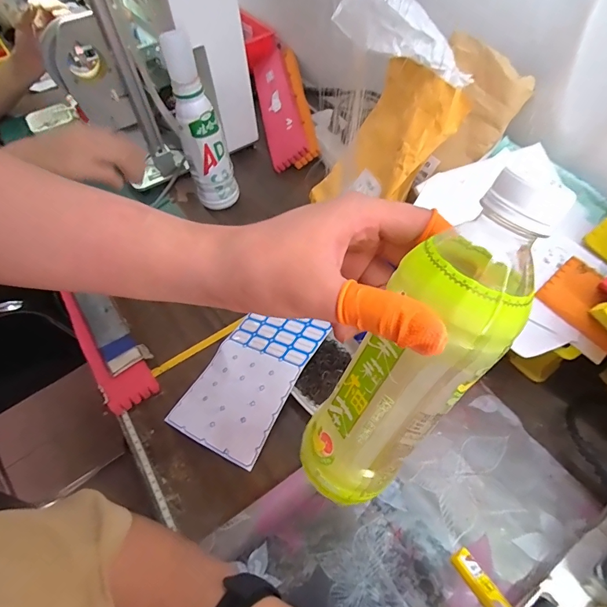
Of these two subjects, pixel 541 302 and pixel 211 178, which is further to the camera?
pixel 211 178

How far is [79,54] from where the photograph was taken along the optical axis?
30.62 inches

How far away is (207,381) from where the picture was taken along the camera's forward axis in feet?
1.515

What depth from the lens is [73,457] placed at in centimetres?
122.3

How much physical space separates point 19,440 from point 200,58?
46.04 inches

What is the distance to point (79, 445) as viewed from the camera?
1230 millimetres

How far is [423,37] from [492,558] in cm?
50.9

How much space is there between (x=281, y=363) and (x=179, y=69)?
0.397m

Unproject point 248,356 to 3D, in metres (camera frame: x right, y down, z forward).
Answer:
(-0.066, 0.064, 0.469)

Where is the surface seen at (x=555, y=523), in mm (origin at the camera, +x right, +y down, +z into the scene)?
(236, 206, 367)

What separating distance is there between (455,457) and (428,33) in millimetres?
436

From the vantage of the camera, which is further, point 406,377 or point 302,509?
point 302,509

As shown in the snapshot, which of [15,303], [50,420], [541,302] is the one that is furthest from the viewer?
[50,420]

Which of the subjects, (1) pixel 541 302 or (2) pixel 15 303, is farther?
(2) pixel 15 303

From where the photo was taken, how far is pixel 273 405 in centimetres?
42.1

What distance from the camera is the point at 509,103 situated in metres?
0.460

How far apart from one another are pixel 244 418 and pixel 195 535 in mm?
117

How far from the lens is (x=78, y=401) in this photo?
47.86 inches

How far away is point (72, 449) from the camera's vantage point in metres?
1.221

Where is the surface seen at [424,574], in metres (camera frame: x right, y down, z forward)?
(0.108, 0.242, 0.350)

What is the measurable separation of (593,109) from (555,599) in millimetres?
535

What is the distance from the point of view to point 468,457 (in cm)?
40.7

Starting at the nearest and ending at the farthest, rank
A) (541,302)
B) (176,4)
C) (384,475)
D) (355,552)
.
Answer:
(384,475) → (355,552) → (541,302) → (176,4)
